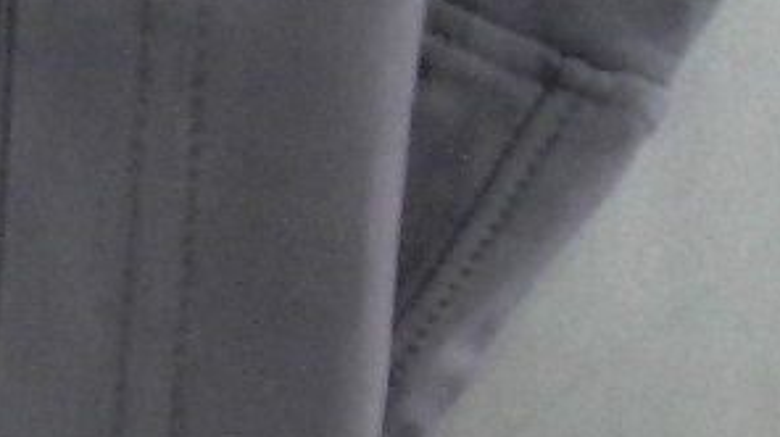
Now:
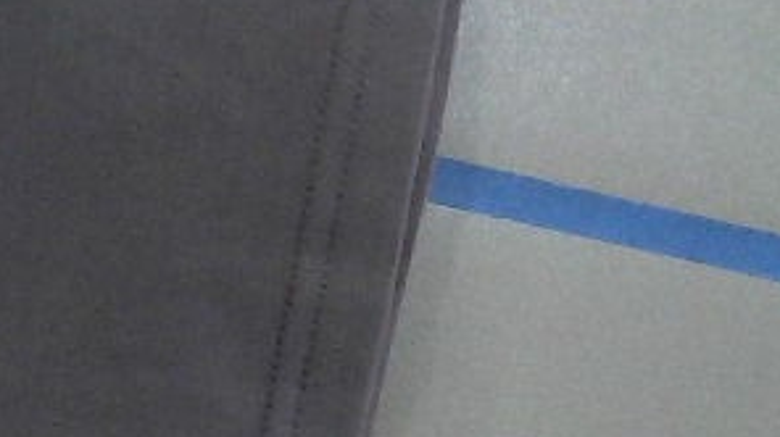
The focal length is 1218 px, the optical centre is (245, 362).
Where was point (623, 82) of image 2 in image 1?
out of view
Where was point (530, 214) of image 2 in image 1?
out of view
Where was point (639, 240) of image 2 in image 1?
out of view
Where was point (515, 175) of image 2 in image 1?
out of view
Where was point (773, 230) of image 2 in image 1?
out of view
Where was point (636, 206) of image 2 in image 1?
out of view
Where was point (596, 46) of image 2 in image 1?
out of view
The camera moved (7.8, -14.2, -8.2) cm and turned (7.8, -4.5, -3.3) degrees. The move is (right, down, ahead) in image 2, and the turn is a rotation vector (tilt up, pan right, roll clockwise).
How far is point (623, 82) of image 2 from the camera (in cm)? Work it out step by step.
In image 1: out of view, so can't triangulate
Depth: about 25.8 cm
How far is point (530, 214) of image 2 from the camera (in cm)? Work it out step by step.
In image 1: out of view, so can't triangulate
Depth: about 25.3 cm
